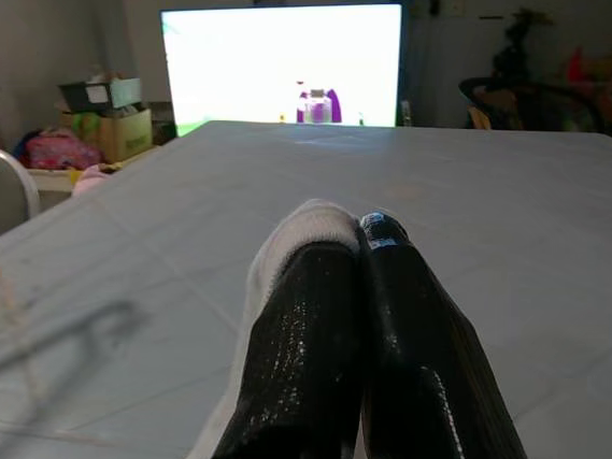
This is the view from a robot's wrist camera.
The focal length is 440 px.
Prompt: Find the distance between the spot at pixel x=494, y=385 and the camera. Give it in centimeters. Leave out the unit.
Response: 6.4

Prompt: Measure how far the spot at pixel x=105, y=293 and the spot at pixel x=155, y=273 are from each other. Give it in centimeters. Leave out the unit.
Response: 3.9

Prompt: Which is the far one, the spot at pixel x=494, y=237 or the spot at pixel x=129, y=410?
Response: spot at pixel x=494, y=237

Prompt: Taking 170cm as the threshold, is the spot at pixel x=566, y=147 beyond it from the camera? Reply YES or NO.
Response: NO.

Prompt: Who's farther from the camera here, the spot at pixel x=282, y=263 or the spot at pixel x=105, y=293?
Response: spot at pixel x=105, y=293

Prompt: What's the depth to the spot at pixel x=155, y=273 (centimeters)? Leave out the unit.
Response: 34.9

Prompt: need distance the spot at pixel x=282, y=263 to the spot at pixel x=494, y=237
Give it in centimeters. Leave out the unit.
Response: 36.0

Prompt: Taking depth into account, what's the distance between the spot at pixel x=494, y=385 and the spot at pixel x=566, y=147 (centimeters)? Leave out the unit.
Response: 92.4

